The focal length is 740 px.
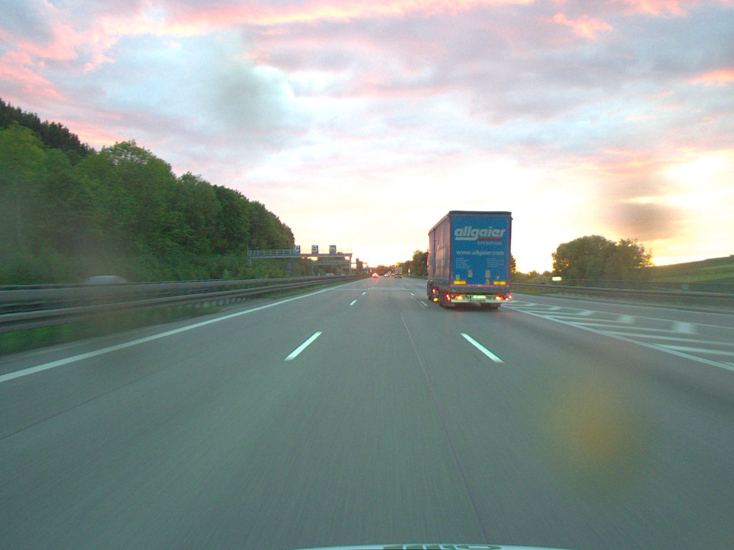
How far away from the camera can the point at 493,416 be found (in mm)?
7853

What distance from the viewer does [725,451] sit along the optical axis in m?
6.32

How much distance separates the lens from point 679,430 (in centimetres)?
726

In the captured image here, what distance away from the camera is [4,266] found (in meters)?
70.4

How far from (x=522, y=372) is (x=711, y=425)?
13.5 ft

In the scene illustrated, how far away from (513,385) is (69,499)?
21.1ft

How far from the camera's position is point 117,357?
13.6 meters

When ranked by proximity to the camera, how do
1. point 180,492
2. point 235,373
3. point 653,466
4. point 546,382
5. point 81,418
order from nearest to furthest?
1. point 180,492
2. point 653,466
3. point 81,418
4. point 546,382
5. point 235,373

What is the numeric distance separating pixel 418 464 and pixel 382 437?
0.95 meters

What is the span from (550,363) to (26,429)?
826cm

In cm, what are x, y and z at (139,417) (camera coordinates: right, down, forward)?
(-237, 143, 788)

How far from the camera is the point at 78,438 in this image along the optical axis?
7.04m

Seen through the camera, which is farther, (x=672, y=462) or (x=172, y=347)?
(x=172, y=347)

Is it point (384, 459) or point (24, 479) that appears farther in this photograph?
point (384, 459)

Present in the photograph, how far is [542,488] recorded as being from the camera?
5.29 m

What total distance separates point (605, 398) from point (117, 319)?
16067 millimetres

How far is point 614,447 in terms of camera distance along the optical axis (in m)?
6.48

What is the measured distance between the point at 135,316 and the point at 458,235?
13123 millimetres

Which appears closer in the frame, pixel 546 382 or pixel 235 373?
pixel 546 382

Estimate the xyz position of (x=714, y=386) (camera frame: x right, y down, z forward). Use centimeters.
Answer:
(475, 145, 991)

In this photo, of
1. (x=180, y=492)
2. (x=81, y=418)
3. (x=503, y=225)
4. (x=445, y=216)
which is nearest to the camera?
(x=180, y=492)

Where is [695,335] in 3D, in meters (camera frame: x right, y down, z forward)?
(8.23, 1.44, 18.19)

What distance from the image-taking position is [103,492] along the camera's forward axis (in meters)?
5.25
